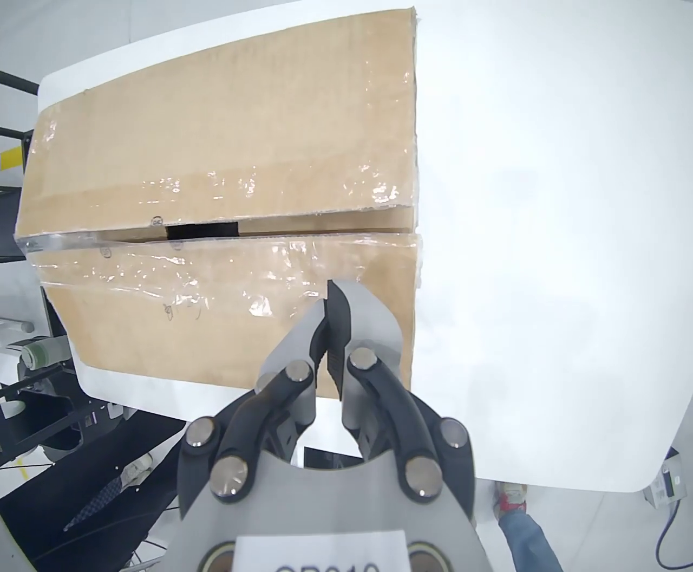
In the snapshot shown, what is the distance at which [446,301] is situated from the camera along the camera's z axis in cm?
31.6

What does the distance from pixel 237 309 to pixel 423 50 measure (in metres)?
0.334

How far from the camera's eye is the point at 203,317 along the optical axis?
0.192 m

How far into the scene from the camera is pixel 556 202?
10.57 inches

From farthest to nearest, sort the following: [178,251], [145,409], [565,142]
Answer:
[145,409] > [565,142] > [178,251]

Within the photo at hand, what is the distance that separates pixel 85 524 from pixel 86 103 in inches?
32.54

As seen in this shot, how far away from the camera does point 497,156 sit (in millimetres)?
272

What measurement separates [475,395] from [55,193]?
0.469m

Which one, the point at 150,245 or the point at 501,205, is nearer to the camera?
the point at 150,245

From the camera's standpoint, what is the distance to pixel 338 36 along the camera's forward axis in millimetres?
139

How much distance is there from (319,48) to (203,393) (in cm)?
45.4

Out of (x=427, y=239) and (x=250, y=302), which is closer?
(x=250, y=302)

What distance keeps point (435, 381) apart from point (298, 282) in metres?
0.264

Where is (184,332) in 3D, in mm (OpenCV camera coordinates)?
(-117, 36, 201)

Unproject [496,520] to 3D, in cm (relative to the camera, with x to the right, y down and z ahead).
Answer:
(57.6, 83.6, 87.4)

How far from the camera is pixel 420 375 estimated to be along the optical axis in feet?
1.121

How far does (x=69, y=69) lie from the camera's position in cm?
36.9

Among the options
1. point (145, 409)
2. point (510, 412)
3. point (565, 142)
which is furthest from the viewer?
point (145, 409)

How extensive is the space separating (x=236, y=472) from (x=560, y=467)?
466mm

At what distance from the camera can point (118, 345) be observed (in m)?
0.221

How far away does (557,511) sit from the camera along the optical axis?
0.858m

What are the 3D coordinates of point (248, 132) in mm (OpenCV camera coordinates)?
(-51, -89, 148)

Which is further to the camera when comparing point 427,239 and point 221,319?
point 427,239
